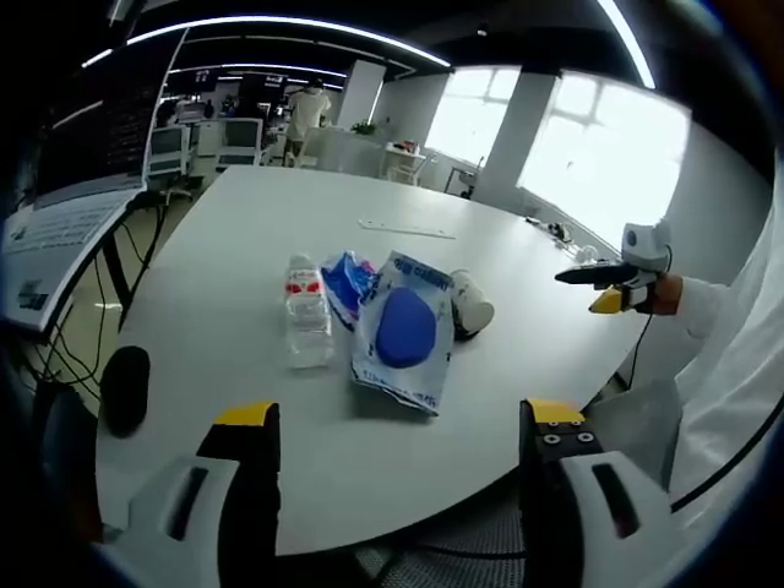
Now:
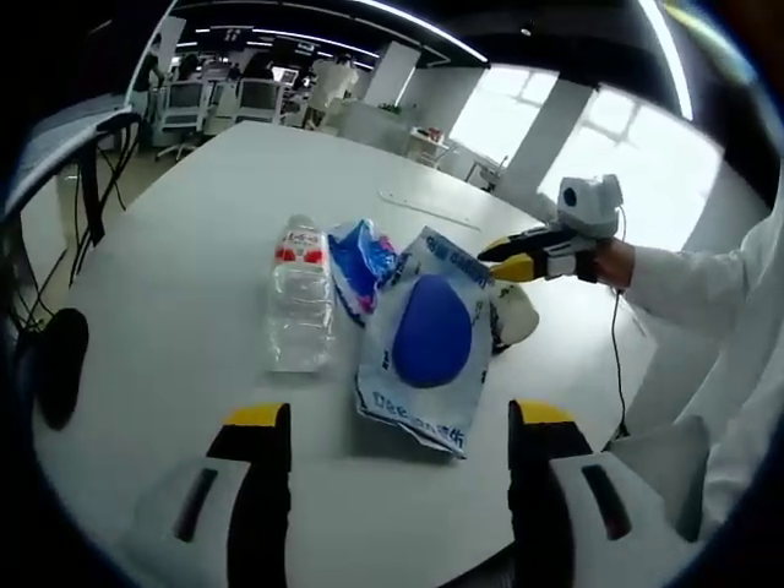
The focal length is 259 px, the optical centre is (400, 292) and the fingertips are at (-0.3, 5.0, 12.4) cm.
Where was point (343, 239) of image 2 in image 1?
[333, 269]
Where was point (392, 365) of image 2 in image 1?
[376, 354]
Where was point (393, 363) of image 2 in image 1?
[377, 352]
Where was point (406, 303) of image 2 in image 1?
[382, 310]
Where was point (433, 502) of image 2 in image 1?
[416, 448]
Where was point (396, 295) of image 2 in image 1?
[374, 306]
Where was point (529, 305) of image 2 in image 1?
[483, 299]
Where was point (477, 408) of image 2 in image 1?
[445, 379]
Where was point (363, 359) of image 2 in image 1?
[354, 351]
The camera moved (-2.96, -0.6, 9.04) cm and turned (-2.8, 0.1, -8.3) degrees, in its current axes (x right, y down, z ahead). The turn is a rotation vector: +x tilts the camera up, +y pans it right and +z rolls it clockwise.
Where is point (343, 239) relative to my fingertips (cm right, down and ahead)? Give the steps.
Match in image 1: (333, 269)
Lens distortion: small
Corrected for the turn = (333, 269) rotated by (2.8, -0.1, 8.3) degrees = (337, 247)
Shift in y = 247 − 239 = 8 px, too small to triangulate
Depth by eye ≈ 31.6 cm
Right of the camera ≈ -7.2 cm
Down from the camera ≈ -6.6 cm
From the fingertips = (right, down, depth) − fingertips = (-7.2, -6.6, 31.6) − (-0.3, 5.0, 12.4) = (-6.9, -11.6, 19.2) cm
Between the fingers? no
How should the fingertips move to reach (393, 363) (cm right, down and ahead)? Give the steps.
Match in image 1: (377, 352)
Lens distortion: small
Corrected for the turn = (377, 352) rotated by (2.8, -0.1, 8.3) degrees = (369, 335)
Shift in y = 335 − 363 = -28 px
Pixels from centre = 335 − 292 = 43 px
Depth = (focal length × move down − pixels from centre × move ahead) / shift = (259 × (-0.6) − 43 × 9.04) / (-28) = (-155.4 − 388.72) / (-28) = -544.12 / (-28) = 19.4 cm
Right of the camera ≈ -0.5 cm
Down from the camera ≈ 5.5 cm
From the fingertips = (right, down, depth) − fingertips = (-0.5, 5.5, 19.4) − (-0.3, 5.0, 12.4) = (-0.2, 0.5, 7.0) cm
Between the fingers? no
